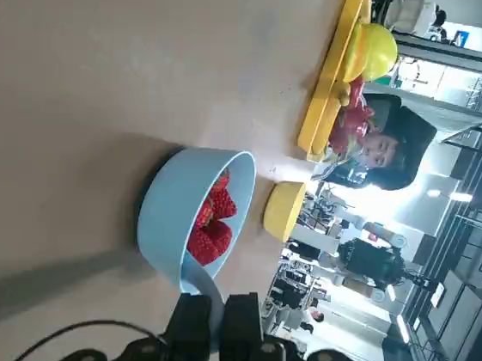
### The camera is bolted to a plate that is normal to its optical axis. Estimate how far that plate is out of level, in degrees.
72 degrees

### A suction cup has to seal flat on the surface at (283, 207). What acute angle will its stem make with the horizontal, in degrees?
15 degrees

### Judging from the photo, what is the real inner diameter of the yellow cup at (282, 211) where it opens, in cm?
10.9 centimetres

